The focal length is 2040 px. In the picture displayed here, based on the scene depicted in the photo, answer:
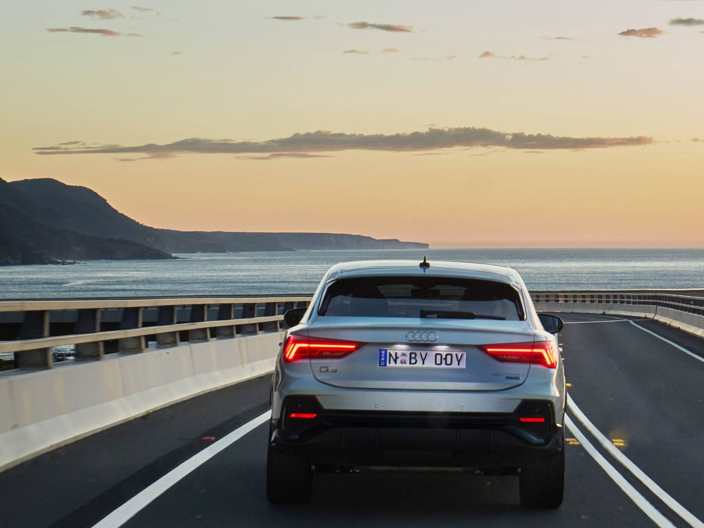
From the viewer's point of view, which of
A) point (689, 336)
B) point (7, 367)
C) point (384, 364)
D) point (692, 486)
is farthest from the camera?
point (7, 367)

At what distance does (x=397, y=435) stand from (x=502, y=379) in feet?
2.50

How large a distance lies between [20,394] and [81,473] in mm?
1426

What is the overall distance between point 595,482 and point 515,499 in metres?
1.59

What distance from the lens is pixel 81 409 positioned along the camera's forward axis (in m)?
19.7

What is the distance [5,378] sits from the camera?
55.5 ft

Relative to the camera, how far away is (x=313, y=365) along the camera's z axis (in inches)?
503

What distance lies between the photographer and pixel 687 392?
30.8 m

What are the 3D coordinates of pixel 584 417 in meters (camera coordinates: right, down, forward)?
(2.82, 1.85, 24.62)

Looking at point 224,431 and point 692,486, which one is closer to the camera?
point 692,486

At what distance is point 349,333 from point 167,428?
840cm

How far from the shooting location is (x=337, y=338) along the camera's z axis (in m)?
12.8

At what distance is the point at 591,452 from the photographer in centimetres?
1921

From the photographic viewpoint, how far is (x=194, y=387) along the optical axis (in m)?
27.3

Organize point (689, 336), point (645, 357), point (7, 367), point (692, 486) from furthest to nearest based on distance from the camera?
1. point (7, 367)
2. point (689, 336)
3. point (645, 357)
4. point (692, 486)

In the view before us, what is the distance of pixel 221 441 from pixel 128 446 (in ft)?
3.72

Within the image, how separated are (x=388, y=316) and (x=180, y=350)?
13814 mm

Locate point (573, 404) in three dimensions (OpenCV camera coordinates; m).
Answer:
(2.97, 1.88, 27.25)

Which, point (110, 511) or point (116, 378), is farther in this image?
point (116, 378)

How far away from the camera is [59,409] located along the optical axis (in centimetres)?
1869

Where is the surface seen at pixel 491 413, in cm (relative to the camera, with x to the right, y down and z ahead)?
(85, 92, 1250)

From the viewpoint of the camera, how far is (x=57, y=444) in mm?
18234
